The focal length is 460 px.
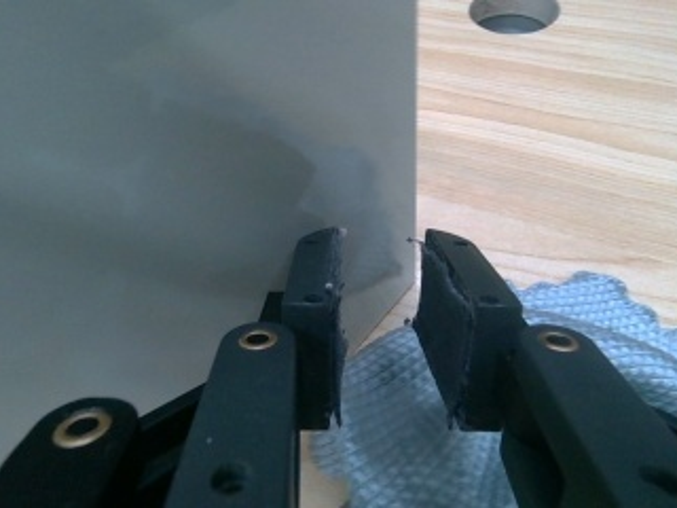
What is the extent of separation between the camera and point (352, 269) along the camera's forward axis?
135 millimetres

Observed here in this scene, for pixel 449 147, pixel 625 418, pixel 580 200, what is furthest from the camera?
pixel 449 147

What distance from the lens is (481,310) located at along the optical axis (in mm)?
75

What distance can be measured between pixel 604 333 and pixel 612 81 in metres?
0.146

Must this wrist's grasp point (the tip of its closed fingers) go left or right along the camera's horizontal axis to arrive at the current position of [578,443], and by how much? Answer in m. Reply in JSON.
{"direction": "right", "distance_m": 0.018}

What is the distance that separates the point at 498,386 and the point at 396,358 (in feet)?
0.209

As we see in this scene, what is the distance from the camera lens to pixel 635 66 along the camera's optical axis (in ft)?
0.733

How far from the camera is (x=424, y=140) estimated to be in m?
0.215

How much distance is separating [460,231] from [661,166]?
90mm

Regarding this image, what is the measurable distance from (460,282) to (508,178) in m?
0.128

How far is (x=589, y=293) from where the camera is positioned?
15.4 cm

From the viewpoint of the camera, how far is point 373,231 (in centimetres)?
13.7

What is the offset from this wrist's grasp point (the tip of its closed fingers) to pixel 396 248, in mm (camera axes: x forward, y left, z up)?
(47, -10, 8)

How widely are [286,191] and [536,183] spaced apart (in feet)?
0.454

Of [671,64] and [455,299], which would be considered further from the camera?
[671,64]

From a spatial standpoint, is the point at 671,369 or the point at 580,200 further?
the point at 580,200

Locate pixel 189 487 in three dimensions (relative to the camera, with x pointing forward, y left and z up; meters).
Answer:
(0.047, 0.015, -0.024)

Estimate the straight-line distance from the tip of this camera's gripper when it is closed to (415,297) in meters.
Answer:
0.065

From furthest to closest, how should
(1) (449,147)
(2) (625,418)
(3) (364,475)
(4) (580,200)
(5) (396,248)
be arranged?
(1) (449,147), (4) (580,200), (5) (396,248), (3) (364,475), (2) (625,418)

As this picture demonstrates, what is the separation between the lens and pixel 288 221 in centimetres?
9.5

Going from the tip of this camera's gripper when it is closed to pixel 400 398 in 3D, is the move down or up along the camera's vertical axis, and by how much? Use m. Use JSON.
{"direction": "down", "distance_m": 0.033}

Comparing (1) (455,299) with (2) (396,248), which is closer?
(1) (455,299)

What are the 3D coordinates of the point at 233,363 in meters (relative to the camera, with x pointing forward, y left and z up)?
(0.067, 0.015, -0.016)

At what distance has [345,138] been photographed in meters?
0.100

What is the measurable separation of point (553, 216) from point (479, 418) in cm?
12.7

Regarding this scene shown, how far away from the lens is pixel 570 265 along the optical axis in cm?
17.0

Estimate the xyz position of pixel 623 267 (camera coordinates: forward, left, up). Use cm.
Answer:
(16.6, -10.4, -0.5)
